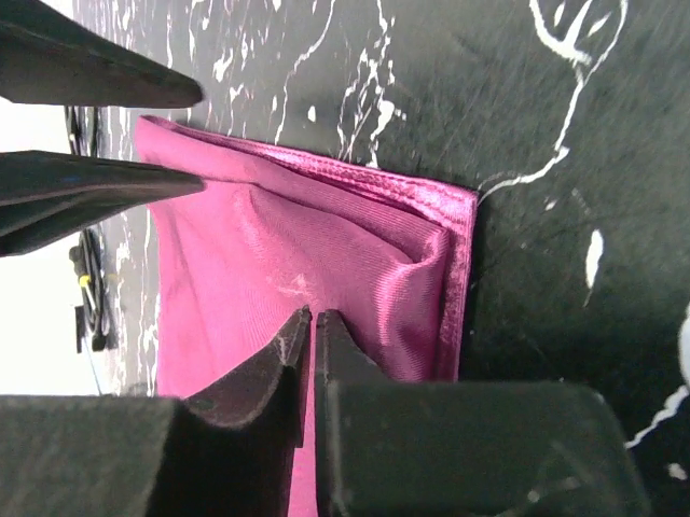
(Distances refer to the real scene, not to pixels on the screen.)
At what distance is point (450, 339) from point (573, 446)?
8.4 centimetres

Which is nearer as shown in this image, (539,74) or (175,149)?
(539,74)

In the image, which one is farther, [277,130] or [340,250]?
[277,130]

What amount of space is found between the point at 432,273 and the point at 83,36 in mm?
130

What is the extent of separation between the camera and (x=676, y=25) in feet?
0.24

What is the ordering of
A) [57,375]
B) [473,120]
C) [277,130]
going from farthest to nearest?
[57,375] > [277,130] > [473,120]

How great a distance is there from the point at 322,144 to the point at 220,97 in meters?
0.09

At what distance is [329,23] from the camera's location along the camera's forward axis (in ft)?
0.48

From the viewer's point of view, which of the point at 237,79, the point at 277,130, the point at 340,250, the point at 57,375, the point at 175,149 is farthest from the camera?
the point at 57,375

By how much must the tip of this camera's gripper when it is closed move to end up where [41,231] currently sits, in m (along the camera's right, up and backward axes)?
(-0.101, 0.029, -0.019)

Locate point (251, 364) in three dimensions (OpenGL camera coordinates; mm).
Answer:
(-19, -22, -96)

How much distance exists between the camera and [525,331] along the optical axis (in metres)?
0.10

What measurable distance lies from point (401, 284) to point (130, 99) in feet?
0.42

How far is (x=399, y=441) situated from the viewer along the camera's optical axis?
3.1cm

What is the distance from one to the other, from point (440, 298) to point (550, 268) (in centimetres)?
2.9

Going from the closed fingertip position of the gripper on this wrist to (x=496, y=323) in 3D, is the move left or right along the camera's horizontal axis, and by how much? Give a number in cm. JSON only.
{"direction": "right", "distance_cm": 4.5}

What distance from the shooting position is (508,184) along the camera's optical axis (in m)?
0.10

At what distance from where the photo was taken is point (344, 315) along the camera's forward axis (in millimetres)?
139

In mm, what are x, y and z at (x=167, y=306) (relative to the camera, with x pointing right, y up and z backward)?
(-117, -32, -305)

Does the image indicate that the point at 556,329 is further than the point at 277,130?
No

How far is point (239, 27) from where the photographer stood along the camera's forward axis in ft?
0.64

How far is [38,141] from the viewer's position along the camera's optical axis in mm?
575

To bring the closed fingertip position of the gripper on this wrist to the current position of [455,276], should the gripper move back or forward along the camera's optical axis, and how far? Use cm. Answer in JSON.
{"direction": "back", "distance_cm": 3.7}

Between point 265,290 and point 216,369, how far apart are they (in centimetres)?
8.1

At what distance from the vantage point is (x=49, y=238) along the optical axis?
170mm

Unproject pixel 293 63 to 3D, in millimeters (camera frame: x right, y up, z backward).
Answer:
(-18, 68, -163)

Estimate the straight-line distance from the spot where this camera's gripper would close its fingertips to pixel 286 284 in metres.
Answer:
0.03
